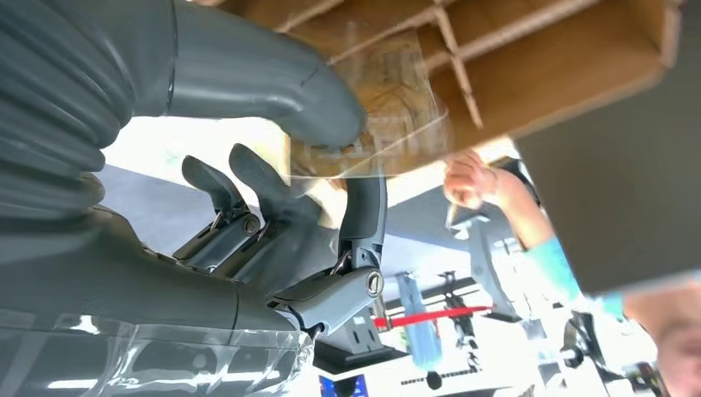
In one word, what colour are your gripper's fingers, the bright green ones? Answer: Grey
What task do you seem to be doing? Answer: I seem to be handling a clear plastic item at a divided cardboard box.
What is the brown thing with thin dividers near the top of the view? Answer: A divided cardboard box
I'm trying to tell which is farther from the camera, the surface at (588, 196) or the surface at (587, 75). Answer: the surface at (588, 196)
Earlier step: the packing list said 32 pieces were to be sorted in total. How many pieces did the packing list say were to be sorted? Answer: 32 pieces
